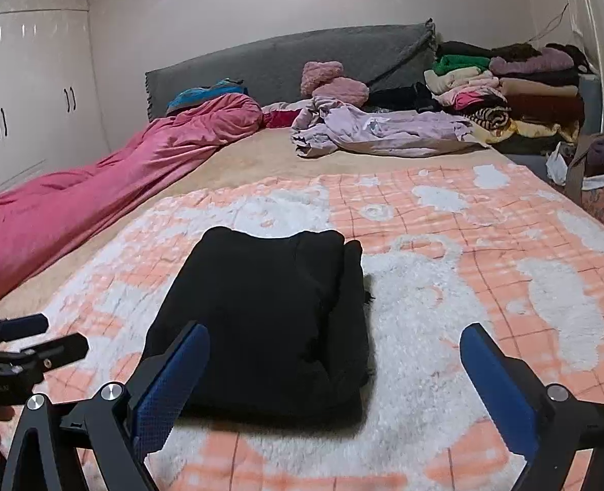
Give a pixel on the grey headboard, and its distance along the optical axis in inches. It may not be in the frame, in which case answer can't see it.
Answer:
(x=285, y=57), 73 inches
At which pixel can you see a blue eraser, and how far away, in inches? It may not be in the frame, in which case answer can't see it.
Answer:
can't see it
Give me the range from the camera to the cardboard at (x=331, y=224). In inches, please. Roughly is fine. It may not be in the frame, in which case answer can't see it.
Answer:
can't see it
